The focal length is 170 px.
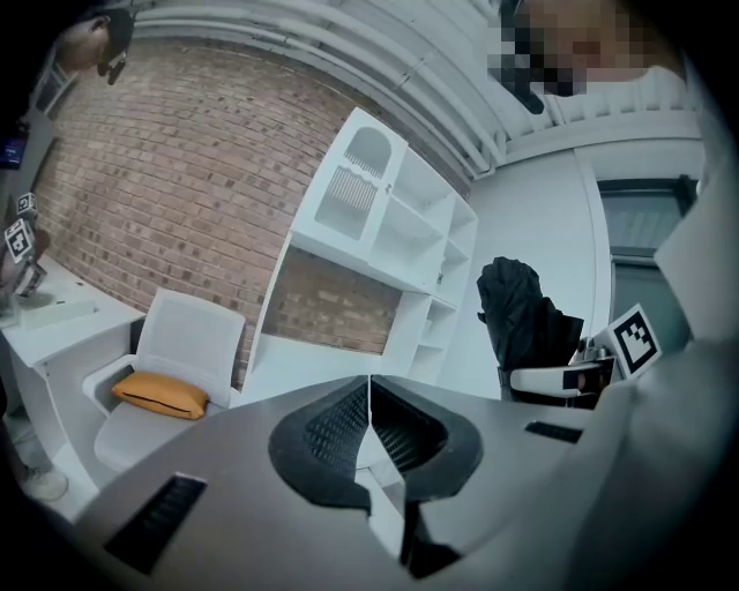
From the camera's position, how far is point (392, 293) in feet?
3.641

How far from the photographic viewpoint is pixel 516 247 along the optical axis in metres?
0.997

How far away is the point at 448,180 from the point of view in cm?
131.8

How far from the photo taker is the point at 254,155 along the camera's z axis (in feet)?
2.101

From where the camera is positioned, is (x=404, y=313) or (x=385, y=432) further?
(x=404, y=313)

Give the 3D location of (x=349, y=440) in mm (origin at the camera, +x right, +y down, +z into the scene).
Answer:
(-10, 82, 80)

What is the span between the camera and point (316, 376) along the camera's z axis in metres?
0.636

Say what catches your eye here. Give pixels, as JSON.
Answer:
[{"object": "orange cushion", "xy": [161, 396]}, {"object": "brick wall", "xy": [173, 173]}, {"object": "white chair", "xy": [185, 335]}]

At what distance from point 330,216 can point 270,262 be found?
1.298ft

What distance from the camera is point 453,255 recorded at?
1.024 meters

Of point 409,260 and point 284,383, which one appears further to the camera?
point 409,260

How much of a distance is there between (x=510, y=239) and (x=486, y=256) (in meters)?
0.224

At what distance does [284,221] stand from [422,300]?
800 millimetres

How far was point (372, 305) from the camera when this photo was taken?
41.32 inches

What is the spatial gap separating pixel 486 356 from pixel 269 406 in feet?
4.077

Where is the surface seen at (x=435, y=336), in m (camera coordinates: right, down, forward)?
(0.420, 0.274, 1.022)

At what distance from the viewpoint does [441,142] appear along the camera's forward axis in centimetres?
114.6
